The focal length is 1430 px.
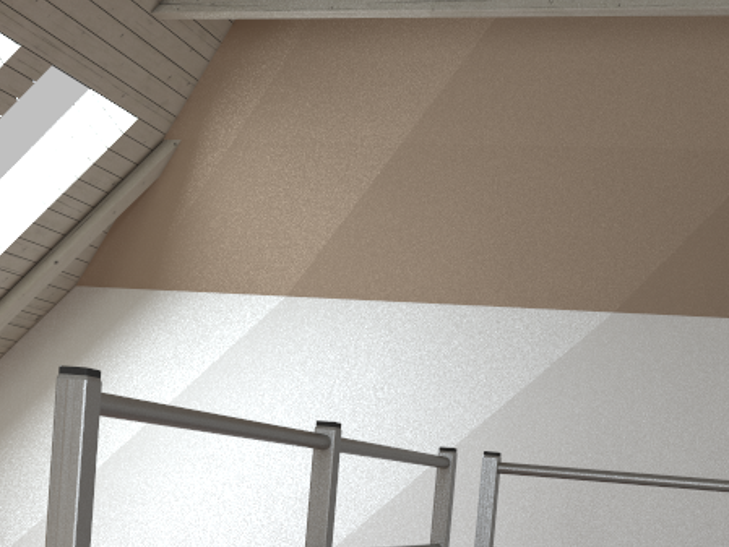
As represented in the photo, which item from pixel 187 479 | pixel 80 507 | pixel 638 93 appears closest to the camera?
pixel 80 507

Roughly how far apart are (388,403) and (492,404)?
322mm

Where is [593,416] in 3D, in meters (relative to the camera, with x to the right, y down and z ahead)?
(0.67, 0.41, 4.17)

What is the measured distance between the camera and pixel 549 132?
4023 millimetres

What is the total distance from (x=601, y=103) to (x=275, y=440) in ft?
7.52

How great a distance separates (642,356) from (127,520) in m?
1.70

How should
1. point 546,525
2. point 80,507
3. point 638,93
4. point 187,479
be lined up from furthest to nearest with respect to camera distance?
point 187,479
point 546,525
point 638,93
point 80,507

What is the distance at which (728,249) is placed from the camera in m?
4.02

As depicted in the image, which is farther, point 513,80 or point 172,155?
point 172,155

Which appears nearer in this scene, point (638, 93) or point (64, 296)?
point (638, 93)

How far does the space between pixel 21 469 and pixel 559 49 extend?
2.16 metres

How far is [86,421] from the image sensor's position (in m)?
1.36

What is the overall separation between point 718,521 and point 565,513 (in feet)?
1.44

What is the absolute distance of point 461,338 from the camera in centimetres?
432

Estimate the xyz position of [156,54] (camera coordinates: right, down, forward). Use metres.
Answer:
(-0.55, -0.56, 4.01)

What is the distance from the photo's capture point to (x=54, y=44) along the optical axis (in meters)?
3.67

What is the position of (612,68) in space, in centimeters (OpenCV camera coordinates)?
(64, -51, 389)

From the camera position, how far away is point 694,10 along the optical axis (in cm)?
346

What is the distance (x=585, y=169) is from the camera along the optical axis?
13.3 ft

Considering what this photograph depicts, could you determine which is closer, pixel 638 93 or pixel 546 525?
pixel 638 93

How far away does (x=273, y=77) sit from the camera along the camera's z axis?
13.7ft

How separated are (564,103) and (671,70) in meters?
0.29

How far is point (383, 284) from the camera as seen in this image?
4.39m
